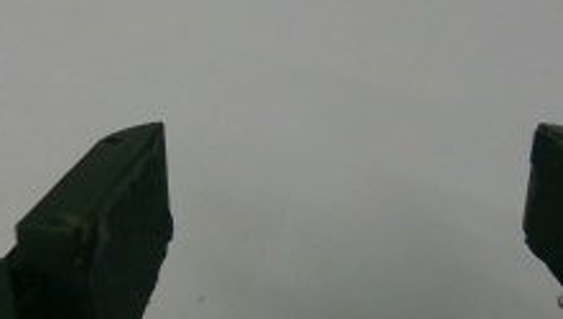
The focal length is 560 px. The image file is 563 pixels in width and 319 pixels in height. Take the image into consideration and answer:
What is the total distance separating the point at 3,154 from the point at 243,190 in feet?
0.28

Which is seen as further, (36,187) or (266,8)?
(266,8)

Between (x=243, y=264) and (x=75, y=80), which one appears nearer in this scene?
(x=243, y=264)

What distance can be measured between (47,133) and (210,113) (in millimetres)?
58

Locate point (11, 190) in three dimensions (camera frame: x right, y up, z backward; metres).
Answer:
(-0.088, -0.010, -0.184)

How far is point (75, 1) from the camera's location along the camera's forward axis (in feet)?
0.78

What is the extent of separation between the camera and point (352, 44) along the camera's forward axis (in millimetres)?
207

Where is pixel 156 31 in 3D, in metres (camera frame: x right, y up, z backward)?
(-0.050, 0.052, -0.222)

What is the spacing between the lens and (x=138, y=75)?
0.21m

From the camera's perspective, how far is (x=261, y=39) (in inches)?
8.42

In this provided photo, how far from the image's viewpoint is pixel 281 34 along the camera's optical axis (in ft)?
0.70

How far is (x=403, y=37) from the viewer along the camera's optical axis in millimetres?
207

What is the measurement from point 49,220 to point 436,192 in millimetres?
126

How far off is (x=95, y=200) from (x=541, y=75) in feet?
0.56

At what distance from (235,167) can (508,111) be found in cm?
9.3

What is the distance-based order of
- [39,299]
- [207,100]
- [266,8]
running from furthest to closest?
[266,8] > [207,100] > [39,299]

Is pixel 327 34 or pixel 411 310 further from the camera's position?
pixel 327 34

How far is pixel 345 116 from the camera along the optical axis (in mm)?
189

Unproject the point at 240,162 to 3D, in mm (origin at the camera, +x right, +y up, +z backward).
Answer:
(-13, -1, -182)

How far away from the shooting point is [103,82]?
209mm

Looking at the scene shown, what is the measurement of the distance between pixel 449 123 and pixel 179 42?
0.354 ft

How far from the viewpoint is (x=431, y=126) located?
0.18m

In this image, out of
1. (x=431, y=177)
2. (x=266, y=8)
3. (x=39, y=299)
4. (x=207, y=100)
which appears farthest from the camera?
(x=266, y=8)
